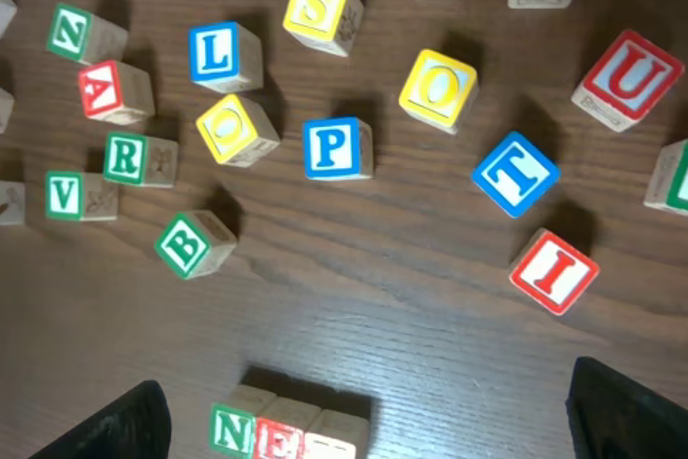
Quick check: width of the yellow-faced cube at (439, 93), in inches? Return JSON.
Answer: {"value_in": 1.3}
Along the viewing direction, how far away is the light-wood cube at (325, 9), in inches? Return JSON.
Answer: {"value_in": 9.3}
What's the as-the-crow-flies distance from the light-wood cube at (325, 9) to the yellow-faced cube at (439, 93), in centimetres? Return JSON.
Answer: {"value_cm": 7.4}
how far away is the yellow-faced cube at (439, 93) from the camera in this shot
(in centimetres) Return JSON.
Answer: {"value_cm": 22.2}
